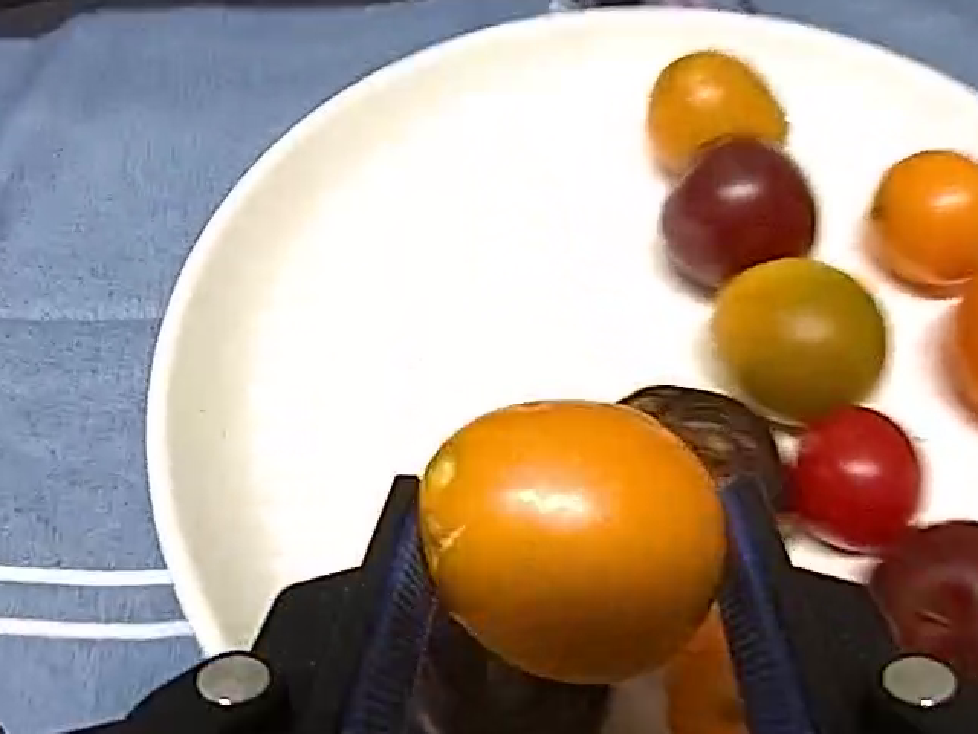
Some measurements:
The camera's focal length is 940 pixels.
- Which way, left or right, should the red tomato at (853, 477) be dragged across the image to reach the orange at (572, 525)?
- Left
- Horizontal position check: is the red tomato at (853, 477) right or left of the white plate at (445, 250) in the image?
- Right
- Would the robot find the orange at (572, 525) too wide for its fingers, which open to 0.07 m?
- No
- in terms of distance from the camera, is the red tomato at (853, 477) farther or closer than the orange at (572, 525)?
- Farther
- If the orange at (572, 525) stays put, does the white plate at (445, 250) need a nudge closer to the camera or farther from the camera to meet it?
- Closer
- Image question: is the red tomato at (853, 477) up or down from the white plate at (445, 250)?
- Down
